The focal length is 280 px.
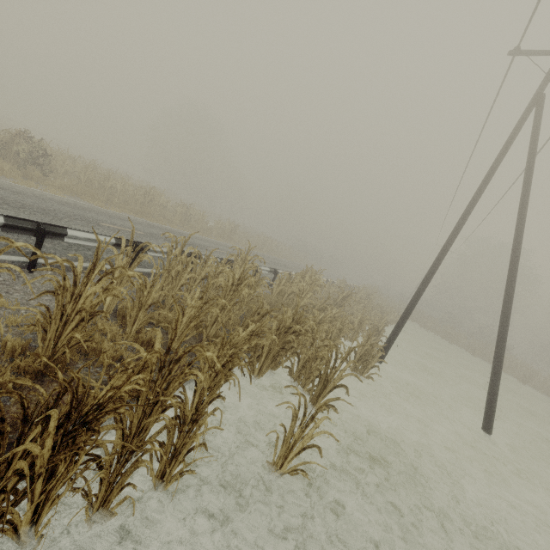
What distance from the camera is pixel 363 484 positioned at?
4.75 meters

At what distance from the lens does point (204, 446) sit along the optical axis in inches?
119

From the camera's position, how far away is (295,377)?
636 cm

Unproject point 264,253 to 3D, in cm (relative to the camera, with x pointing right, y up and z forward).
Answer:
(-108, 211, 2756)

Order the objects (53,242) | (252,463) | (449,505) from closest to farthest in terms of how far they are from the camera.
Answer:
(252,463) < (449,505) < (53,242)

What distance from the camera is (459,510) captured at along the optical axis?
5.28 m

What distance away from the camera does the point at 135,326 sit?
4.71 metres

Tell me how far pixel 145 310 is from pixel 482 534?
7.21 meters

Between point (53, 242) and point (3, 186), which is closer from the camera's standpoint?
point (53, 242)

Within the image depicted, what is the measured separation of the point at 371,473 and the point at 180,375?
14.5 feet

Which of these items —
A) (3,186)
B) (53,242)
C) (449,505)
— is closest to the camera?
(449,505)

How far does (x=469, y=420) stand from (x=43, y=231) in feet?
47.9

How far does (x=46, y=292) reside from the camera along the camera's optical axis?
10.00ft

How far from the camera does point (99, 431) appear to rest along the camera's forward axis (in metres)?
1.76

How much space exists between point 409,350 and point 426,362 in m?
1.44

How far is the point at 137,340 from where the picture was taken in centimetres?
459

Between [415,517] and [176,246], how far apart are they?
6.70 m

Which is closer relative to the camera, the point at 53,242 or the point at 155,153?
the point at 53,242

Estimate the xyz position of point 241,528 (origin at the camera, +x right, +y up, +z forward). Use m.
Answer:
(-0.39, -2.93, 3.17)

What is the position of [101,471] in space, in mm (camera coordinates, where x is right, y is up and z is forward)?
(-1392, -1579, 2211)

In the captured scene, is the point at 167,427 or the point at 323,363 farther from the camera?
the point at 323,363
